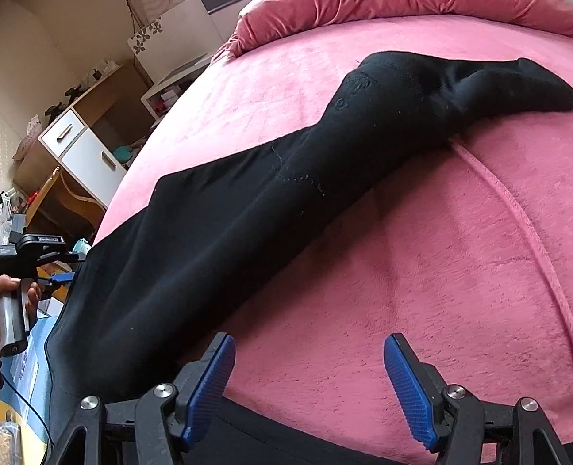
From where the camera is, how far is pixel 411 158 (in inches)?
8.75

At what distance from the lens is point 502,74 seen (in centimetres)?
21.6

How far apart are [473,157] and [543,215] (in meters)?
0.081

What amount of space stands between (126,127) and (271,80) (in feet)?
6.215

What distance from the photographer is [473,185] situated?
0.182 meters

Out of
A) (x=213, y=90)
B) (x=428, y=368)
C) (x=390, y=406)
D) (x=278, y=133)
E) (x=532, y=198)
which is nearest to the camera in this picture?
(x=428, y=368)

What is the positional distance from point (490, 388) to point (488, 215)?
0.404ft

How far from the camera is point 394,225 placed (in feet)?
0.621

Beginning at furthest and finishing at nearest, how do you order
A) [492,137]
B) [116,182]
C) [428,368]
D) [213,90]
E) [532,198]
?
[116,182]
[213,90]
[492,137]
[532,198]
[428,368]

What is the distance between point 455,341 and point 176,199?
27.7cm

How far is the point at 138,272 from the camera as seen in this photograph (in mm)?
240

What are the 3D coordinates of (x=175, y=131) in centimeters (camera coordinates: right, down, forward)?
(-23.8, -21.8, 52.7)

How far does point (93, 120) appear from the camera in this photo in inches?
54.83

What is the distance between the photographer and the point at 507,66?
23.7 cm

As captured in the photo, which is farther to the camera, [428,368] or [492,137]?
[492,137]

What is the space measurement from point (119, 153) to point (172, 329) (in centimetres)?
183.5

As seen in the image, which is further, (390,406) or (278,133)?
(278,133)

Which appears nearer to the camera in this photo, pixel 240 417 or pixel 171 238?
pixel 240 417

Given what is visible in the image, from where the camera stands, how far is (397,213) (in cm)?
19.4

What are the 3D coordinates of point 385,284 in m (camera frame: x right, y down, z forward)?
(0.063, 0.033, 0.166)

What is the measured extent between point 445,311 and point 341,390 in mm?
78

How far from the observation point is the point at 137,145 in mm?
1704

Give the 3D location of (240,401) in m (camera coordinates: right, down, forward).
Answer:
(-0.033, 0.110, 0.155)
